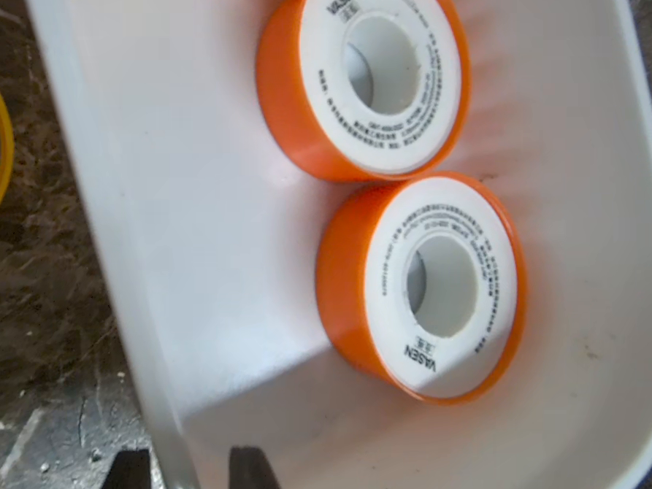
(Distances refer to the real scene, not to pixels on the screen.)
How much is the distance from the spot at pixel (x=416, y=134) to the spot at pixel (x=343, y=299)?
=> Estimated: 0.057 m.
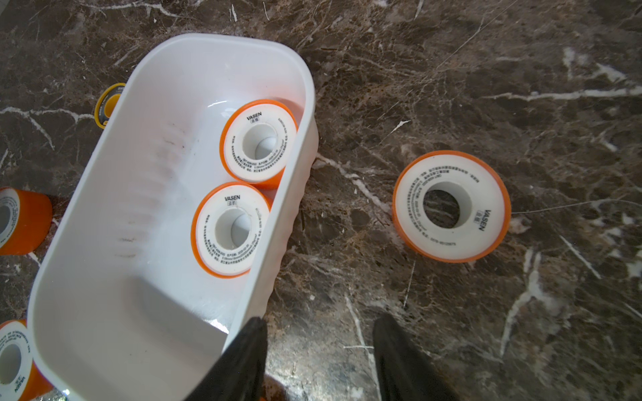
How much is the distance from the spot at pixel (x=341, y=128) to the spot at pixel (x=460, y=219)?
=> Estimated: 0.119 m.
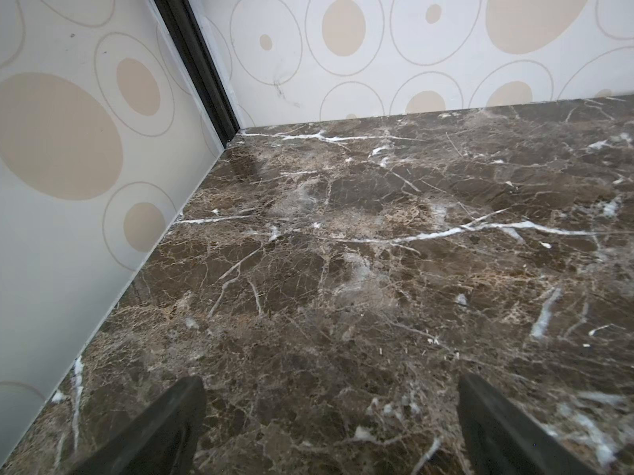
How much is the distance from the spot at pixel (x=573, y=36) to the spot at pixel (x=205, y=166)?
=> Estimated: 0.524 m.
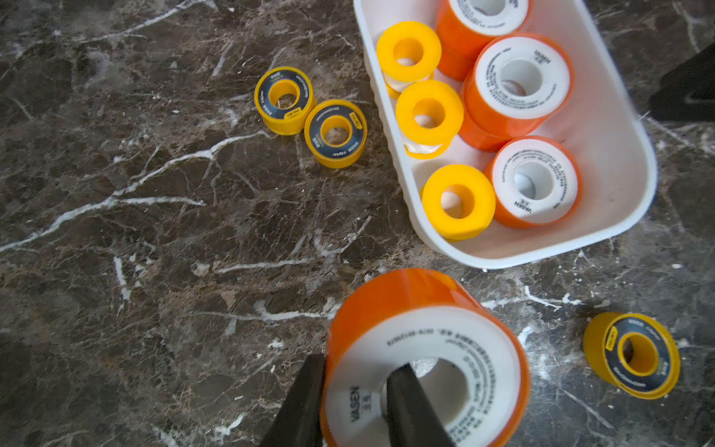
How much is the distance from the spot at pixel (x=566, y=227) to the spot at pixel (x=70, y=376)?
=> Estimated: 0.418 m.
